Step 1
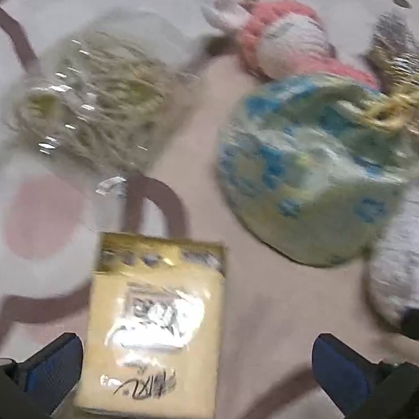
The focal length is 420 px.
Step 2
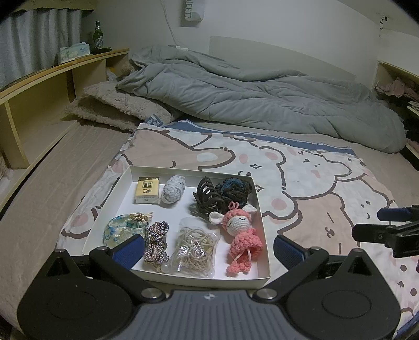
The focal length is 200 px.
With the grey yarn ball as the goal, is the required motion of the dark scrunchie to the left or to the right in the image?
left
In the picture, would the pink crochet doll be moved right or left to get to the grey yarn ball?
left
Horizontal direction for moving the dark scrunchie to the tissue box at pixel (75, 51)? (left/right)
left
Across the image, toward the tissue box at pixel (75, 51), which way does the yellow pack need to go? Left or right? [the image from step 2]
left
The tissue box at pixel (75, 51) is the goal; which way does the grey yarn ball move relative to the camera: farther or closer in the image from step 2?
farther
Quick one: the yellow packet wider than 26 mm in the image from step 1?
Yes
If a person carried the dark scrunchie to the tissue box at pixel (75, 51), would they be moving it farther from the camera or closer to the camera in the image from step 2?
farther
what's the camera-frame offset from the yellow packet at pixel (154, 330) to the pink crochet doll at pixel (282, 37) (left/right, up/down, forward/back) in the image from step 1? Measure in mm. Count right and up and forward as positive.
65, 150, 65
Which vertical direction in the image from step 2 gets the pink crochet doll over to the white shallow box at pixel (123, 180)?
up
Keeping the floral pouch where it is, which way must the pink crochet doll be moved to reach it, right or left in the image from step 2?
left
